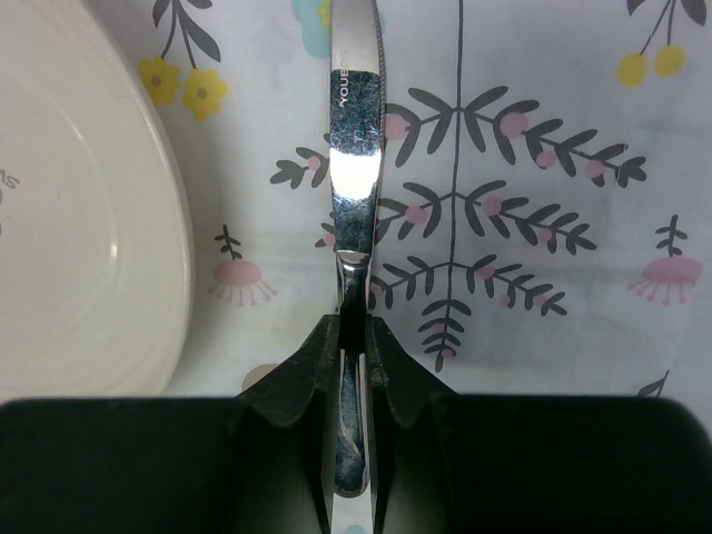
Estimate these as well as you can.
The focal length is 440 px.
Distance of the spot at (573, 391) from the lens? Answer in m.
Approximately 0.155 m
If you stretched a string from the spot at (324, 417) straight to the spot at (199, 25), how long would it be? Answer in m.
Approximately 0.115 m
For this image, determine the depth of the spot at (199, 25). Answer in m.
Approximately 0.127 m
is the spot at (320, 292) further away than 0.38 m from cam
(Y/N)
N
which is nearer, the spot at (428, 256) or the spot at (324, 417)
The spot at (324, 417)
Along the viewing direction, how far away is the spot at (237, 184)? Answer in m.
Approximately 0.143 m
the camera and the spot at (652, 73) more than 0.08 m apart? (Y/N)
Y
